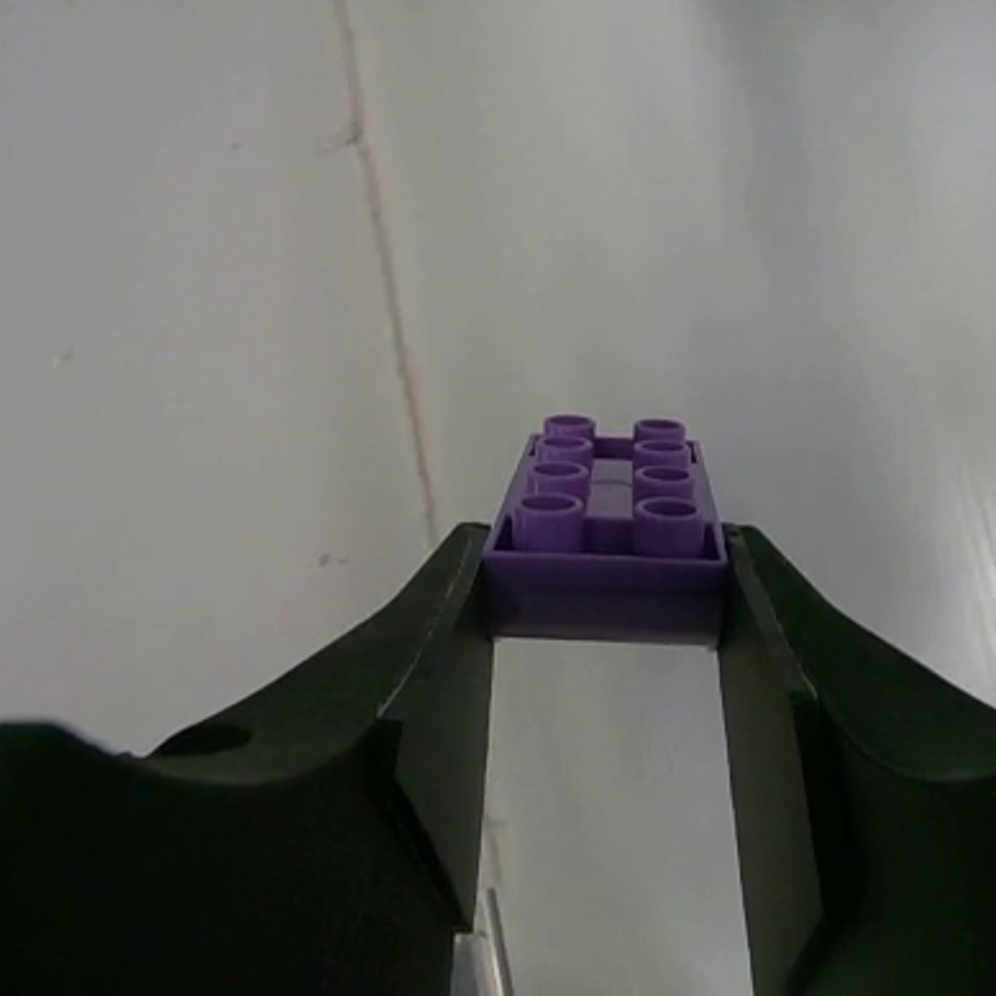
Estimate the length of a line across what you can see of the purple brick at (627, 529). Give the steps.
Actual size ≈ 3.1 cm
Endpoints: (496, 524), (721, 534)
Apparent size = √((721 − 496)² + (534 − 524)²) = 225 px
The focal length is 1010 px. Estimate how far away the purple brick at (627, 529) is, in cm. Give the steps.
Distance from the camera = focal length × actual size / apparent size = 1010 × 3.1 / 225 = 13.9 cm
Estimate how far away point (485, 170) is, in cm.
38.6
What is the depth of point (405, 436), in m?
0.373
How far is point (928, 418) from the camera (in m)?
0.322
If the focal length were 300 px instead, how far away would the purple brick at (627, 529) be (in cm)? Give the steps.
Distance from the camera = focal length × actual size / apparent size = 300 × 3.1 / 225 = 4.1 cm
